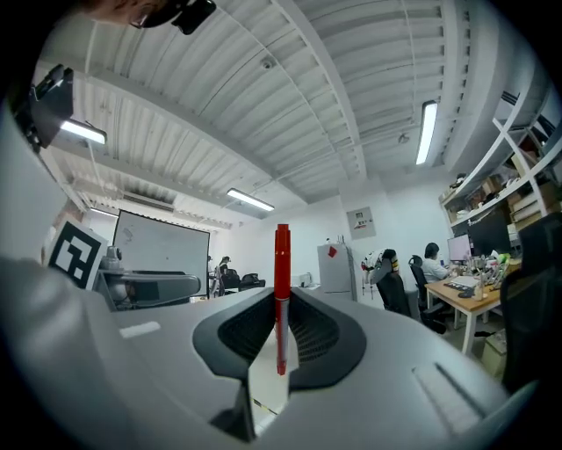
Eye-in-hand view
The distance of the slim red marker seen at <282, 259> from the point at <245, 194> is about 2.44m.
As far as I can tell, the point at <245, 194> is 2.36m from the camera.
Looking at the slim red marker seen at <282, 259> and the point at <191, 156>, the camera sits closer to the slim red marker seen at <282, 259>.
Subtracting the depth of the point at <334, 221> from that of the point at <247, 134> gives -1.26m.
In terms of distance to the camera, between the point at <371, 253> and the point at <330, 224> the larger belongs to the point at <330, 224>.
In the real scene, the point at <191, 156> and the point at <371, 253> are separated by 2.79m, point to point.
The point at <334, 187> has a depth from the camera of 2.99m.
